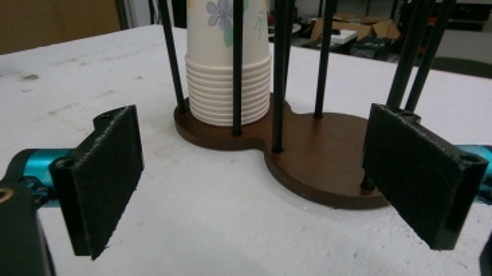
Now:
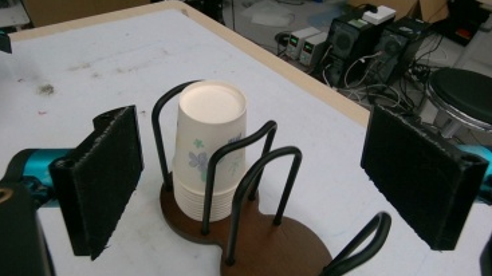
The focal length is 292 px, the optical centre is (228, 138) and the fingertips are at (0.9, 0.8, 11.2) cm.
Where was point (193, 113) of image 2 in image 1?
out of view
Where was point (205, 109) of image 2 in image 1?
out of view
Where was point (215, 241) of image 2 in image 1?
[252, 141]
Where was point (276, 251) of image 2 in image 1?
[329, 135]
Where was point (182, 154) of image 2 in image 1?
[199, 12]
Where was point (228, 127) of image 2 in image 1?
out of view
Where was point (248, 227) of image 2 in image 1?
[288, 122]
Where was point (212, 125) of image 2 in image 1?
out of view
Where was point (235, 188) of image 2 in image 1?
[269, 58]
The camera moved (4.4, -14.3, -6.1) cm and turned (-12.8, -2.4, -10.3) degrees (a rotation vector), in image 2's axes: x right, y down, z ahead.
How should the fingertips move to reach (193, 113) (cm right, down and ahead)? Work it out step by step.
In image 1: out of view, so can't triangulate
Depth ≈ 21.8 cm
Right of the camera = (x - centre x) · depth / focal length = (193 - 228) · 21.8 / 292 = -2.6 cm
Down from the camera = (y - centre y) · depth / focal length = (113 - 138) · 21.8 / 292 = -1.9 cm
From the fingertips = (right, down, depth) - fingertips = (-2.6, -1.9, 21.8) - (0.9, 0.8, 11.2) = (-3.5, -2.7, 10.6) cm
Between the fingers? no
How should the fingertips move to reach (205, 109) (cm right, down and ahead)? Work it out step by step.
In image 1: out of view, so can't triangulate
Depth ≈ 22.3 cm
Right of the camera = (x - centre x) · depth / focal length = (205 - 228) · 22.3 / 292 = -1.8 cm
Down from the camera = (y - centre y) · depth / focal length = (109 - 138) · 22.3 / 292 = -2.2 cm
From the fingertips = (right, down, depth) - fingertips = (-1.8, -2.2, 22.3) - (0.9, 0.8, 11.2) = (-2.7, -3.0, 11.1) cm
Between the fingers? no
